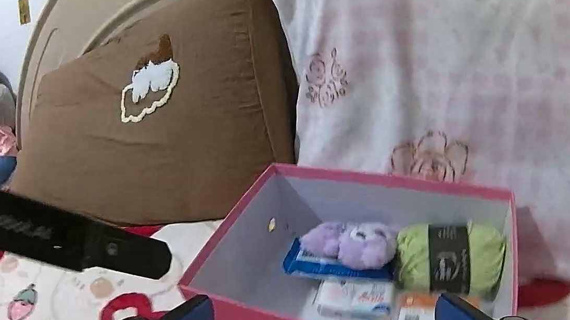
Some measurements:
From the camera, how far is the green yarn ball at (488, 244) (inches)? 14.3
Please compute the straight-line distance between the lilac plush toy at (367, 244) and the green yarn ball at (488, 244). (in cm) 12.3
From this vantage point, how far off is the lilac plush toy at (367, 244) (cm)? 37.9
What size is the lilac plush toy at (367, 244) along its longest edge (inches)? 4.0
